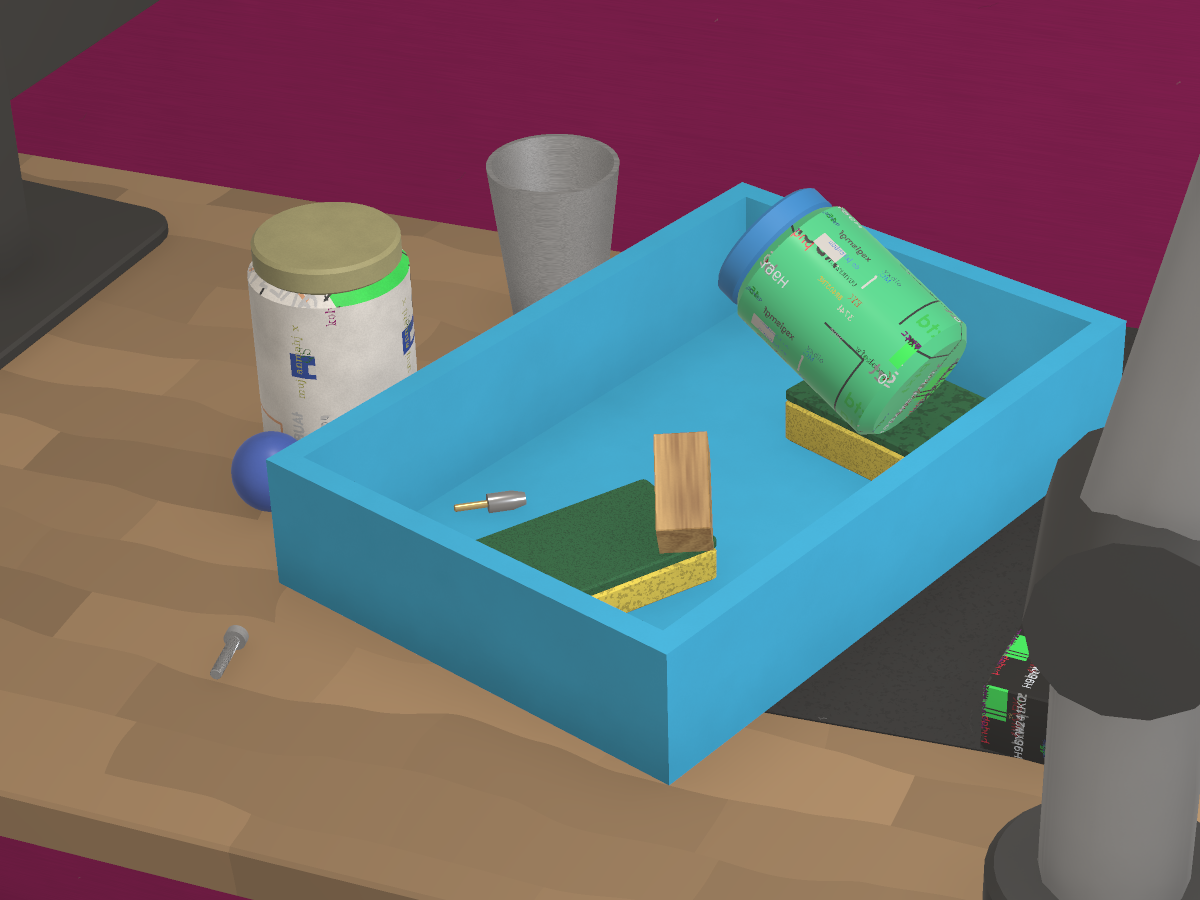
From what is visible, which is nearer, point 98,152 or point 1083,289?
point 1083,289

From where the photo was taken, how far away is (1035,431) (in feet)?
4.928

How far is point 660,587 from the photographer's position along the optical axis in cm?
145.3

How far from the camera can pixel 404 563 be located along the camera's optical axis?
1.406m

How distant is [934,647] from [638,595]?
149mm

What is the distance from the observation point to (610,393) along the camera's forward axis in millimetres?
1630

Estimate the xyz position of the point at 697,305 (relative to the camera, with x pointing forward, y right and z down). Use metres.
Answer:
(1.670, 0.056, -0.083)

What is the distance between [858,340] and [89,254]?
537 mm

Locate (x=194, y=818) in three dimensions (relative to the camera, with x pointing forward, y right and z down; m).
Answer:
(1.332, -0.186, 0.169)

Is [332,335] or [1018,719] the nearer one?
[1018,719]

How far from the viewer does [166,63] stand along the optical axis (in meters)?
2.109

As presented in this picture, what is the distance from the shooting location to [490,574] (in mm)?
1363

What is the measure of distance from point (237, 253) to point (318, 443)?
360mm

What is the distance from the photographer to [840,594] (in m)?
1.403

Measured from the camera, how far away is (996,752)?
1.355 m

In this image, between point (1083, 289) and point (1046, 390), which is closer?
point (1046, 390)

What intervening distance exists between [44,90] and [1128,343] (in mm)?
897
